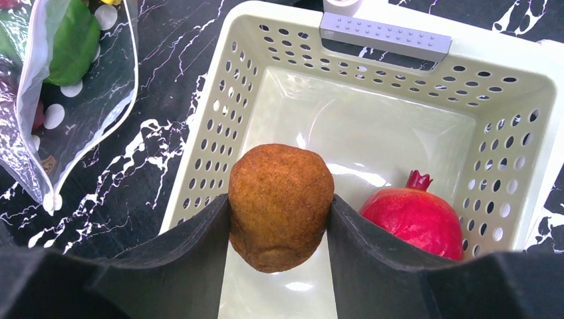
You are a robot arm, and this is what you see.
From the camera's view, would pushing the brown fuzzy fruit at (281, 193) on its left side make it slide toward the red pomegranate? yes
Horizontally speaking, is the brown fuzzy fruit at (281, 193) between the red pomegranate and the right edge of the image? no
To tow the pale green basket at (385, 36) further from the centre of the photo, which side of it should the rope be tied to, left or right? right
